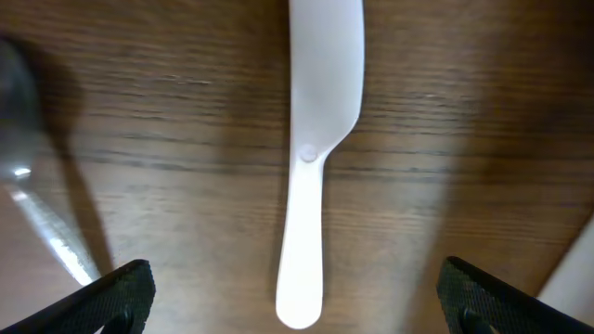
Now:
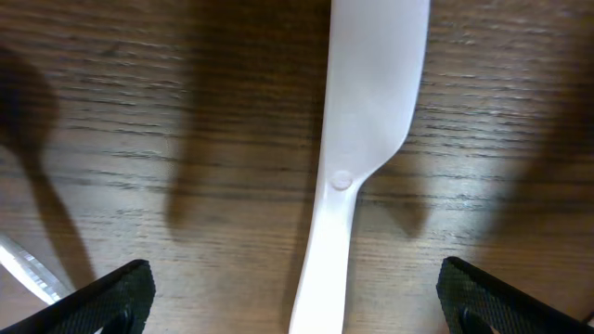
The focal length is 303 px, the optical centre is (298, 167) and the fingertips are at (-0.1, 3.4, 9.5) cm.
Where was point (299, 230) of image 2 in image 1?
[279, 201]
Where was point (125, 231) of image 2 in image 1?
[134, 204]
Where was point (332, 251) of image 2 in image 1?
[308, 221]
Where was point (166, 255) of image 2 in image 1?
[168, 226]
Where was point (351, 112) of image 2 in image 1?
[312, 98]
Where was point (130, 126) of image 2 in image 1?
[139, 112]
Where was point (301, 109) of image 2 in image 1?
[273, 97]
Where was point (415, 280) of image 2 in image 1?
[384, 249]
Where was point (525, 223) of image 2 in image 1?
[471, 193]
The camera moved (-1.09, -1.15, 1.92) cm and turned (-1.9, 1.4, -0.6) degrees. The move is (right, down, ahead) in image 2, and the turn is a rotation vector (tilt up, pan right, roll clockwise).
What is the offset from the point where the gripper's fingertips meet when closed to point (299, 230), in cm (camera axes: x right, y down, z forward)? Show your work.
In image 1: (279, 201)
Lens distortion: small
Without the rotation = (279, 201) rotated by (1.9, -1.4, 0.6) degrees = (271, 191)
Parallax in y = 191 − 230 = -39 px
Pixels from centre = 191 − 167 = 24 px
Depth = (focal length × move down − pixels from centre × move ahead) ÷ parallax = (303 × (-1.15) − 24 × 1.92) ÷ (-39) = (-348.45 − 46.08) ÷ (-39) = -394.53 ÷ (-39) = 10.1 cm
Right of the camera = (x − centre x) × depth ÷ focal length = (299 − 298) × 10.1 ÷ 303 = 0.0 cm
Down from the camera = (y − centre y) × depth ÷ focal length = (230 − 167) × 10.1 ÷ 303 = 2.1 cm
From the fingertips = (right, down, depth) − fingertips = (0.0, 2.1, 10.1) − (-0.1, 3.4, 9.5) = (0.1, -1.3, 0.6) cm
If I closed now, would that point be between the fingertips? maybe
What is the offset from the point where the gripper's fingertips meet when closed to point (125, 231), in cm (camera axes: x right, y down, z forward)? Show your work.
In image 1: (134, 204)
Lens distortion: small
Without the rotation = (134, 204) rotated by (1.9, -1.4, 0.6) degrees = (125, 193)
Parallax in y = 193 − 231 = -38 px
Pixels from centre = 193 − 167 = 26 px
Depth = (focal length × move down − pixels from centre × move ahead) ÷ parallax = (303 × (-1.15) − 26 × 1.92) ÷ (-38) = (-348.45 − 49.92) ÷ (-38) = -398.37 ÷ (-38) = 10.5 cm
Right of the camera = (x − centre x) × depth ÷ focal length = (125 − 298) × 10.5 ÷ 303 = -6.0 cm
Down from the camera = (y − centre y) × depth ÷ focal length = (231 − 167) × 10.5 ÷ 303 = 2.2 cm
From the fingertips = (right, down, depth) − fingertips = (-6.0, 2.2, 10.5) − (-0.1, 3.4, 9.5) = (-5.9, -1.2, 1.0) cm
If I closed now, would that point be between the fingertips? no
